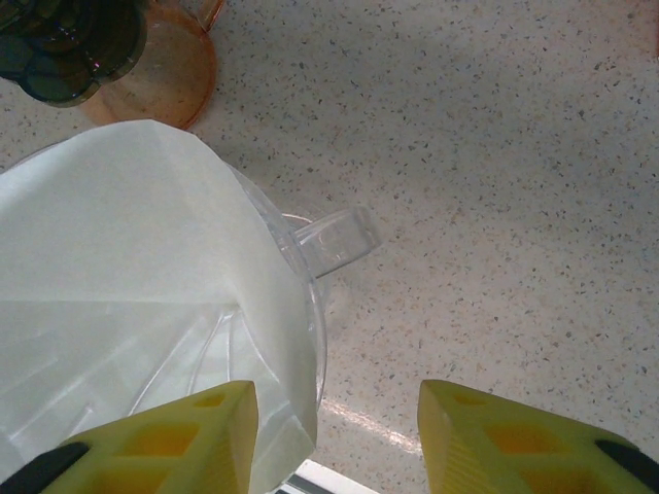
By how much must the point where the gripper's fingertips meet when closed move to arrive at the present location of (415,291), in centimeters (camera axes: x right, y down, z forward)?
(5.6, -0.7, 18.1)

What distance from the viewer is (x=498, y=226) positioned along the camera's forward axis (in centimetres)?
26.7

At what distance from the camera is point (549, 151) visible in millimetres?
262

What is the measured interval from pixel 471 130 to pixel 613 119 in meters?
0.089

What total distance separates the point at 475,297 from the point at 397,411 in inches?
3.68

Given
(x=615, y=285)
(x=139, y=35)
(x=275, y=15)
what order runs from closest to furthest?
1. (x=139, y=35)
2. (x=615, y=285)
3. (x=275, y=15)

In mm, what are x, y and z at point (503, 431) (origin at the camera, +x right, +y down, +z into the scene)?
(30, 32, 70)

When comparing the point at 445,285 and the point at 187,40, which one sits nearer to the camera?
the point at 445,285

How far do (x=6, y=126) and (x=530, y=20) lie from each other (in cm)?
39.4

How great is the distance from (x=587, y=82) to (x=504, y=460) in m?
0.283

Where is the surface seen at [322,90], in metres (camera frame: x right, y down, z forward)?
(-0.006, -0.113, 0.282)

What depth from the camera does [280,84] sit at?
28.6 cm

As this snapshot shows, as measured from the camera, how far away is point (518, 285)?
26.5cm

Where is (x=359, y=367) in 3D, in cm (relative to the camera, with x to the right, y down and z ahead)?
(2.0, 8.1, 27.9)

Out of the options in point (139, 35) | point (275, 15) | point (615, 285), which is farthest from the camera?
point (275, 15)

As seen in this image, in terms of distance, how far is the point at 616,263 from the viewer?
25.7 cm

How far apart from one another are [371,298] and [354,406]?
7.5cm

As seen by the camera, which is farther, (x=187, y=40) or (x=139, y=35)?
(x=187, y=40)

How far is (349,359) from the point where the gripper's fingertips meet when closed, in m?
0.191

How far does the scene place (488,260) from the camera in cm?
26.8

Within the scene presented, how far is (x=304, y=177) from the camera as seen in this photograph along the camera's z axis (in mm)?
284

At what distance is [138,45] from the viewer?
0.201 meters

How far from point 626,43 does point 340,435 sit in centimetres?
32.1

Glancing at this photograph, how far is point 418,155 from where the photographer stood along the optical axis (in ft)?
0.897

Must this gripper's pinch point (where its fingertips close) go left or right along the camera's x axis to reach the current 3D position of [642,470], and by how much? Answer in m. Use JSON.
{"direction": "right", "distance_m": 0.042}

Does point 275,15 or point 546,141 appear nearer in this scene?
point 546,141

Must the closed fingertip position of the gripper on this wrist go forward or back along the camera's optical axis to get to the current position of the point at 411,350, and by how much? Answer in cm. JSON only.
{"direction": "forward", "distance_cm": 18.1}
